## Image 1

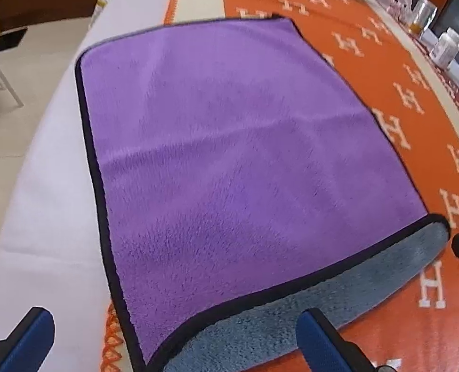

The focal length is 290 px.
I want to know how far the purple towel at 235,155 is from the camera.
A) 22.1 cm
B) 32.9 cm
A

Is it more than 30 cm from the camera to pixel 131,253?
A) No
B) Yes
A

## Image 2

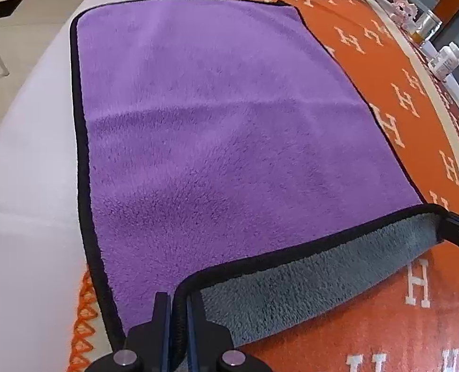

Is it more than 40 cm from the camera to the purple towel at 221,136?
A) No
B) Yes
A

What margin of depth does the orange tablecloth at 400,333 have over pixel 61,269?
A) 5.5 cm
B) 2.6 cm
A

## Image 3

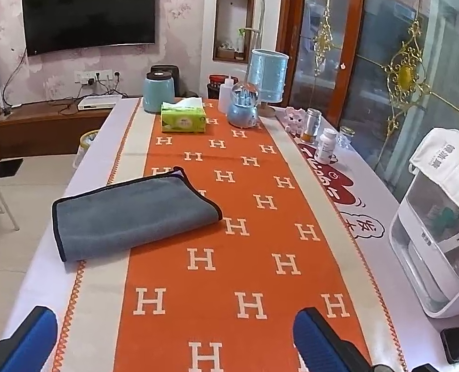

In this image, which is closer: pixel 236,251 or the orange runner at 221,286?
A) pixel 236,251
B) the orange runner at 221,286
B

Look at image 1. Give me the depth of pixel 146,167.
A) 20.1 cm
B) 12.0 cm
A

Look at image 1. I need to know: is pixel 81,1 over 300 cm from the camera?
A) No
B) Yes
A

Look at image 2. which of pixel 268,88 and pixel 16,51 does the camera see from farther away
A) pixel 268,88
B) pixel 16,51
B

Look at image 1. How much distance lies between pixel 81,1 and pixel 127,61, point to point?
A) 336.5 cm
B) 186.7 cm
B

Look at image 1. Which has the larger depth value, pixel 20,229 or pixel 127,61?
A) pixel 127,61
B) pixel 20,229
A

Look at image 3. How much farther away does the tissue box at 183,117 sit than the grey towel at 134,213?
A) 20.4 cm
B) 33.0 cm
B

